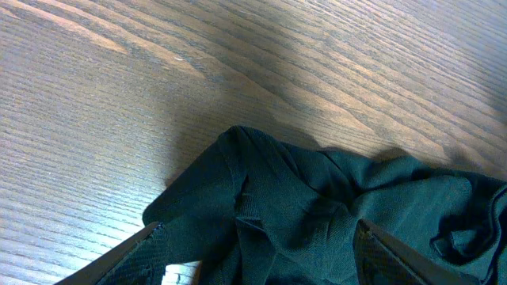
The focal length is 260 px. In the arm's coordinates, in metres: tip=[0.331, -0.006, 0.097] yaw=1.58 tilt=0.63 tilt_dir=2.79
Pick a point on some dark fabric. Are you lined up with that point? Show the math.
Dark fabric: at (261, 209)
Where the gripper would land if lowered straight down: (222, 207)
Error right in the picture ≈ 0.028 m
Error up in the picture ≈ -0.001 m
Picture right, in the arm's axes = (cos(yaw), sin(yaw)) = (cos(1.58), sin(1.58)) = (-0.009, 1.000)
Picture up, in the arm's axes = (-sin(yaw), cos(yaw)) = (-1.000, -0.009)
Move = error right × picture right + error up × picture up = 0.028 × (-0.009, 1.000) + (-0.001) × (-1.000, -0.009) = (0.001, 0.028) m
Target = tip + move = (0.331, -0.006) + (0.001, 0.028) = (0.332, 0.022) m
Distance to move = √(0.001² + 0.028²) = 0.028 m
Lined up (within 0.02 m)? 0.028 ≥ 0.02, so no
